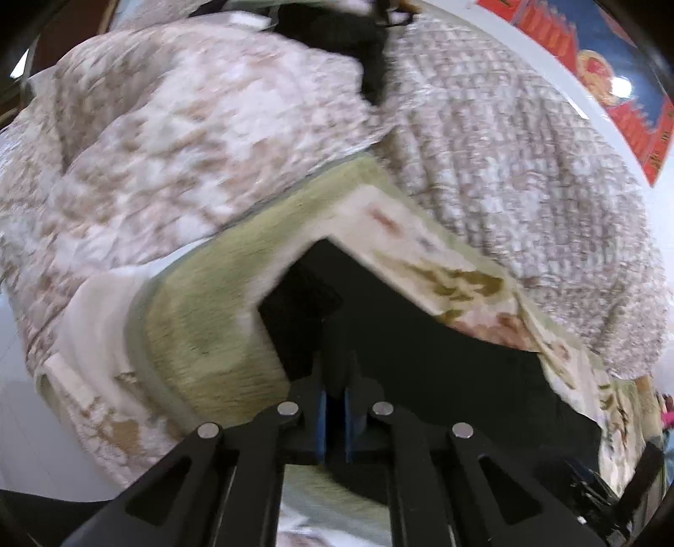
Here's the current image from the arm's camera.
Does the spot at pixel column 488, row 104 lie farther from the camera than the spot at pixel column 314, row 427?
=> yes
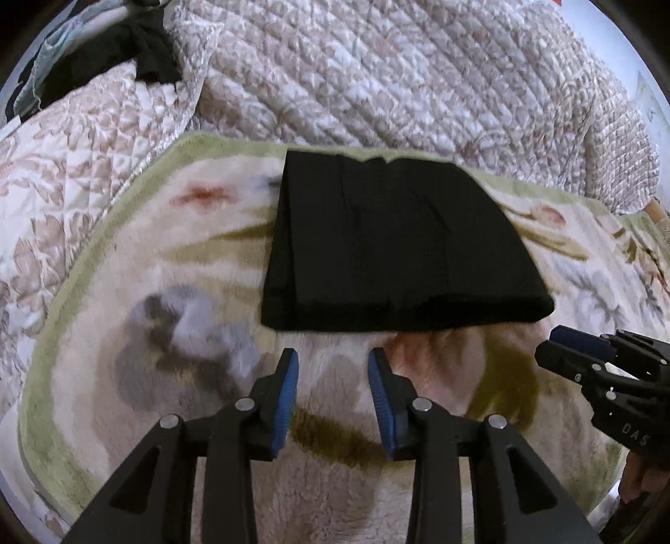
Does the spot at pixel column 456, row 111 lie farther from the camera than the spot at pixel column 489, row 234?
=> yes
